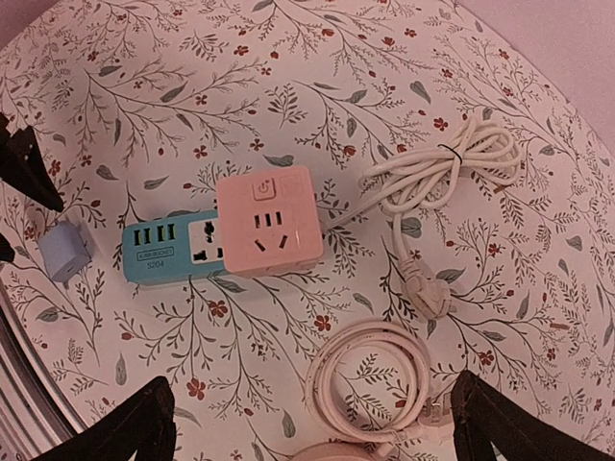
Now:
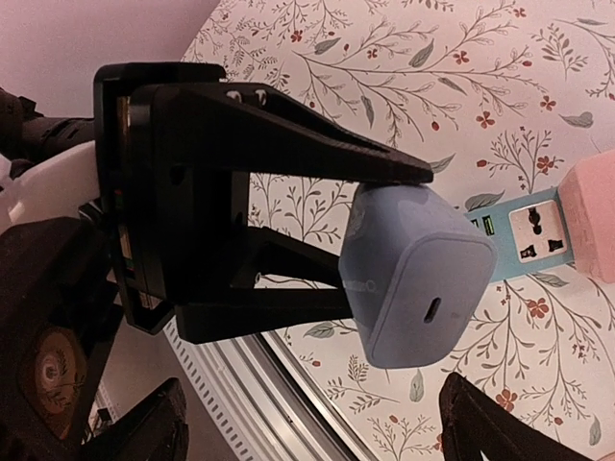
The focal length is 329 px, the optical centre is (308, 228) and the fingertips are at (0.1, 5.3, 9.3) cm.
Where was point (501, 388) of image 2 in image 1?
[190, 377]
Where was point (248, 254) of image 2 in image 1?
out of view
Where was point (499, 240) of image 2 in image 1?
[178, 244]
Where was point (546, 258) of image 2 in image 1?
[214, 262]
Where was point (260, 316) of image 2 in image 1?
out of view
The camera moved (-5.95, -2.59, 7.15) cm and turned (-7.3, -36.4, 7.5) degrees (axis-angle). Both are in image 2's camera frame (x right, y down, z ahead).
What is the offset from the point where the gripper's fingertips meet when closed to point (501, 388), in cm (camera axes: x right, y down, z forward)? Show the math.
Same point in image 1: (190, 377)
Lens distortion: too large to triangulate
Depth ≈ 19.6 cm
Right of the camera ≈ 14.3 cm
Down from the camera ≈ 11.9 cm
From the fingertips = (right, down, depth) - fingertips = (14.3, 11.9, 19.6) - (0.1, 5.3, 9.3) = (14.2, 6.6, 10.3) cm
Between the fingers? no
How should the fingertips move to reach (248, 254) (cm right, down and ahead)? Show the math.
Same point in image 1: out of view, so can't triangulate
Depth ≈ 13.0 cm
Right of the camera = (x - centre x) × depth / focal length = (248 - 308) × 13.0 / 329 = -2.4 cm
Down from the camera = (y - centre y) × depth / focal length = (254 - 228) × 13.0 / 329 = 1.0 cm
From the fingertips = (right, down, depth) - fingertips = (-2.4, 1.0, 13.0) - (0.1, 5.3, 9.3) = (-2.5, -4.3, 3.7) cm
Between the fingers? no
